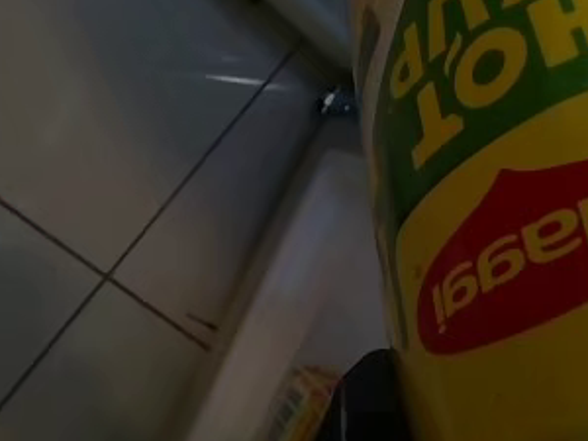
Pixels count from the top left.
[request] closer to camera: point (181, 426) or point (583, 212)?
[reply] Point (583, 212).
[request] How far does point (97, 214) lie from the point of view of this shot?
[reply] About 24.2 in.
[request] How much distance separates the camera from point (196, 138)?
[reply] About 24.8 in.
